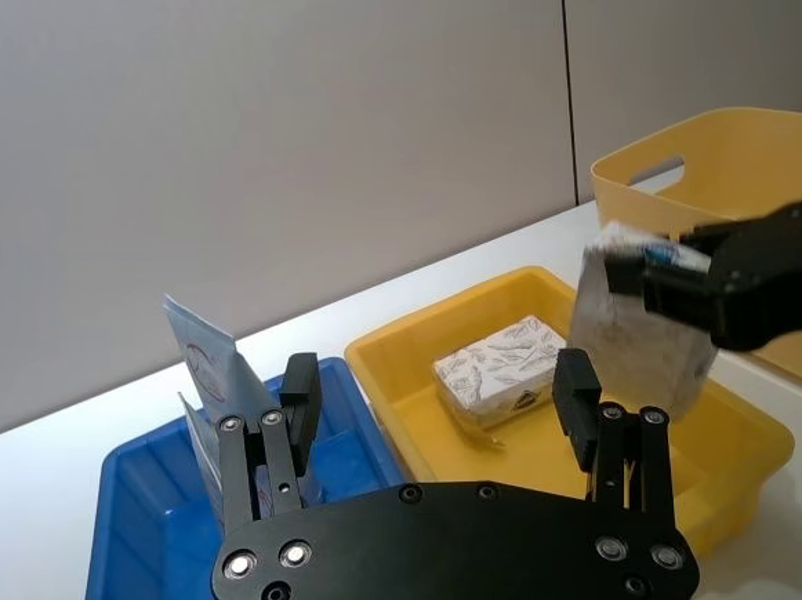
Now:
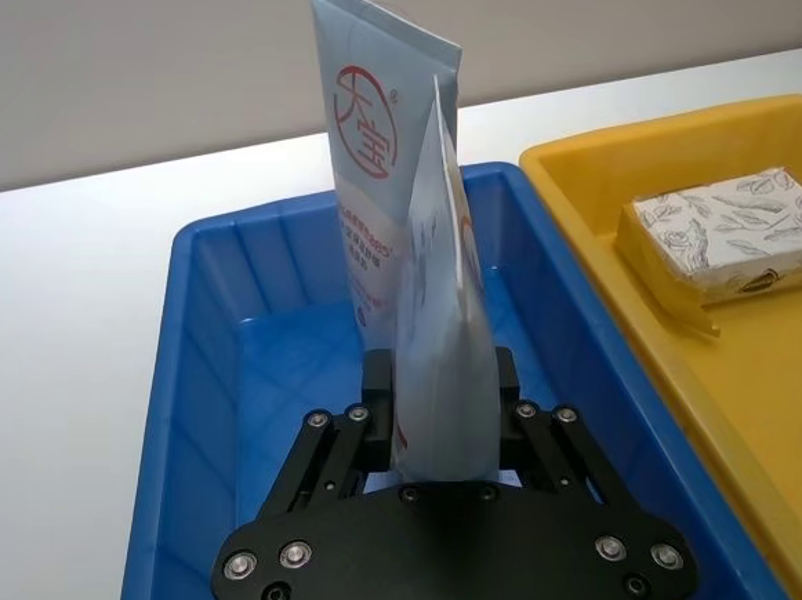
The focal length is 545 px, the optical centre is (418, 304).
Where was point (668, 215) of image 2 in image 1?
[457, 367]
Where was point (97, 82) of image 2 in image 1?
[40, 351]
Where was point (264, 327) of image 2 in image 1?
[183, 515]
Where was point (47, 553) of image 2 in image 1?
out of view
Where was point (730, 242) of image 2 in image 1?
[497, 377]
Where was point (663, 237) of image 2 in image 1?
[452, 384]
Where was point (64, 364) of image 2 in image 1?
[22, 583]
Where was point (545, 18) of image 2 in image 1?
[376, 231]
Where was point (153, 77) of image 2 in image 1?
[84, 338]
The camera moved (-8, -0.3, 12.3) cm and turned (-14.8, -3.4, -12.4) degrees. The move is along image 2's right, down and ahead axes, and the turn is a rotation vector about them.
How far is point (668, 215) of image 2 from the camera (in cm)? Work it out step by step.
In image 1: (457, 367)
Lens distortion: small
With the camera's turn undone = (457, 367) rotated by (14.8, 3.4, 12.4) degrees = (490, 237)
Shift in x = 490 - 668 = -178 px
Pixels from centre = 490 - 418 = 72 px
Depth = (focal length * move right - pixels from centre * move ahead) / shift = (545 * (-8) - 72 * 12.3) / (-178) = (-4360 - 885.6) / (-178) = -5245.6 / (-178) = 29.5 cm
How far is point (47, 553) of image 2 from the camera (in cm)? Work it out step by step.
In image 1: out of view, so can't triangulate
Depth: about 22.8 cm
